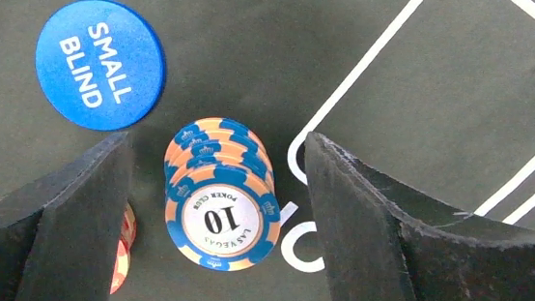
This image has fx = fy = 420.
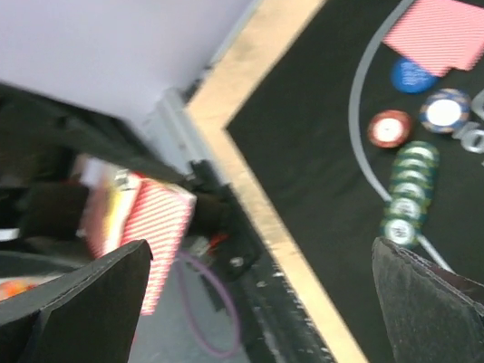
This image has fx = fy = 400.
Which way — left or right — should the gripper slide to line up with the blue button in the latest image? right
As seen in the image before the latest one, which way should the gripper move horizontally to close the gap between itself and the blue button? left
